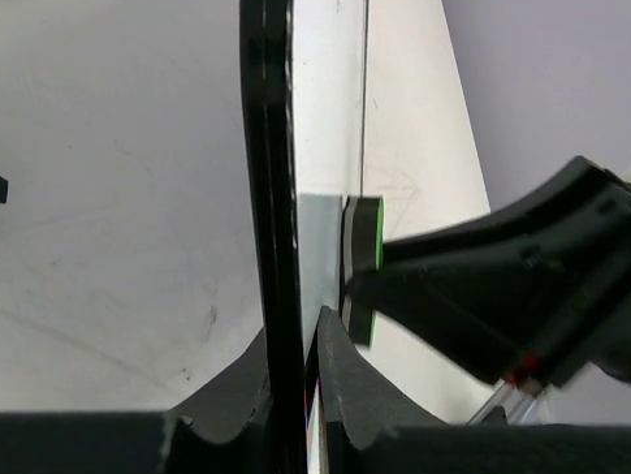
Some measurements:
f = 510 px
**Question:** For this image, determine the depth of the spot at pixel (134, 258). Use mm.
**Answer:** ~334 mm

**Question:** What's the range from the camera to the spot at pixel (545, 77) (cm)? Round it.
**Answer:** ~83 cm

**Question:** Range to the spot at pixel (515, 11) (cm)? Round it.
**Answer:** ~85 cm

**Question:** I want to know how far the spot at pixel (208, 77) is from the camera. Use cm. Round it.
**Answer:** ~41 cm

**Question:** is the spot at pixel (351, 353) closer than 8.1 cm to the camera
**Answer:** no

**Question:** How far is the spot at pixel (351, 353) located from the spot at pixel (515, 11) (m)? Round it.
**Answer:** ~0.90 m

